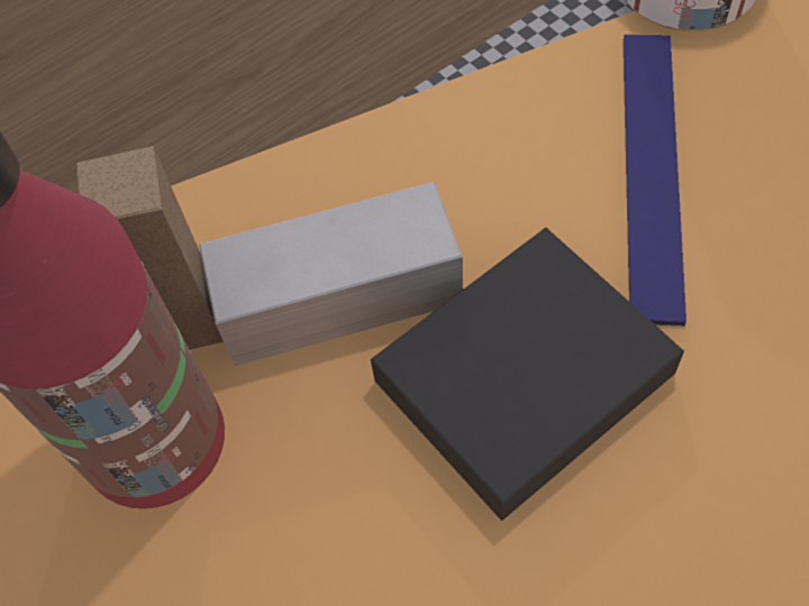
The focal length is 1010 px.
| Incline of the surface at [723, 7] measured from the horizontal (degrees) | 90 |
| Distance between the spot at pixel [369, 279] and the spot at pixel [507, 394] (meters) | 0.073 |
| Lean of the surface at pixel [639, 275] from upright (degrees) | 90 |
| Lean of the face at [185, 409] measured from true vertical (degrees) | 0 |
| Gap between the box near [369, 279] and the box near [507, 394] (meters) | 0.004 |
